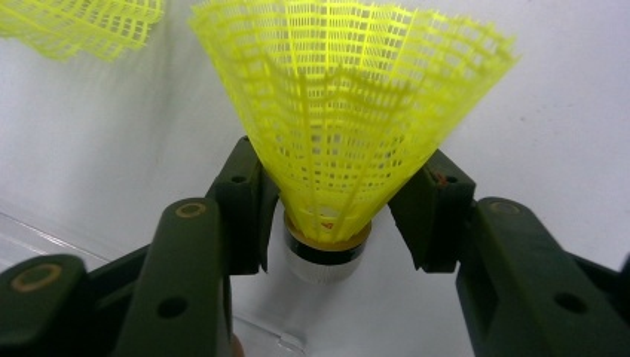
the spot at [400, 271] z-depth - 12.1 cm
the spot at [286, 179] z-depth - 7.3 cm
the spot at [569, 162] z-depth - 11.0 cm
